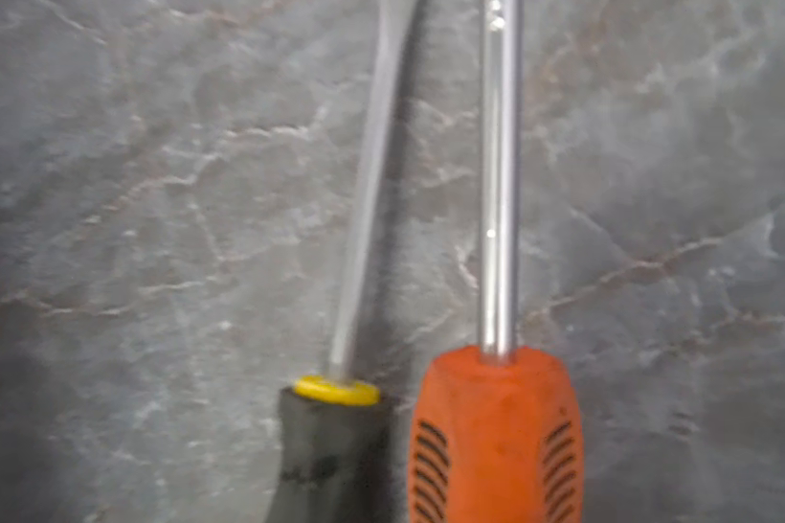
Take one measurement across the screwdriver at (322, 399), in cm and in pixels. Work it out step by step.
Real size ≈ 1.8 cm
Opposite edges: (282, 391), (388, 414)
Size in pixels = sqrt((388 - 282)^2 + (414 - 391)^2) = 108 px
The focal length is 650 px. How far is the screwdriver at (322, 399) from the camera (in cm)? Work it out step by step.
Depth = focal length * real size / size in pixels = 650 * 1.8 / 108 = 10.8 cm
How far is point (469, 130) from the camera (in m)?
0.110
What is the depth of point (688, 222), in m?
0.101
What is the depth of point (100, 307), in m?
0.132
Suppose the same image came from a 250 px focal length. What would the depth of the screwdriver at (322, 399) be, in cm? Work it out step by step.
Depth = focal length * real size / size in pixels = 250 * 1.8 / 108 = 4.2 cm
